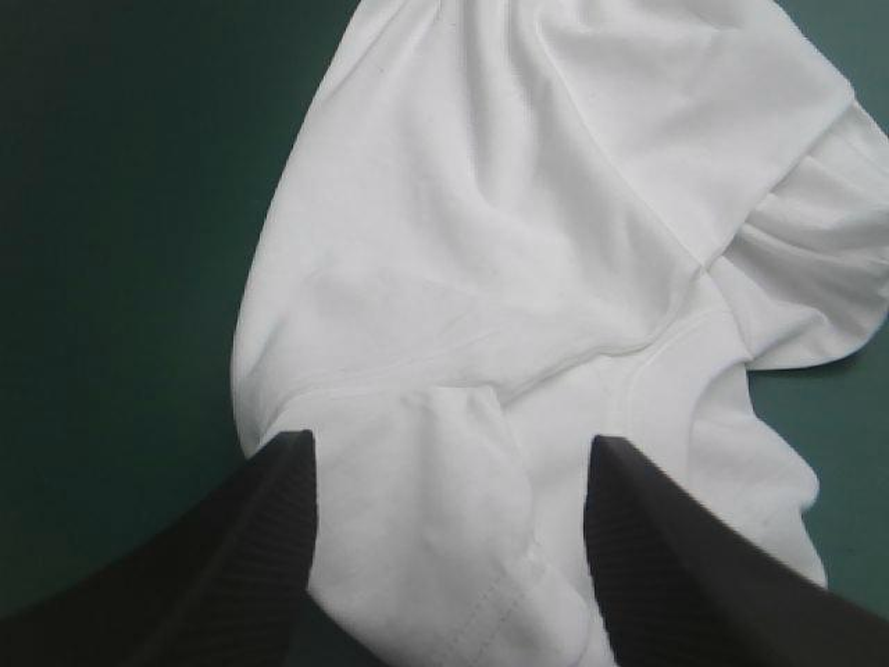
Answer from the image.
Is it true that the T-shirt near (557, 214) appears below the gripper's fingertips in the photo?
no
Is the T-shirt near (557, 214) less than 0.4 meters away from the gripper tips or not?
yes
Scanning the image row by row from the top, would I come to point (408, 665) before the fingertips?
no
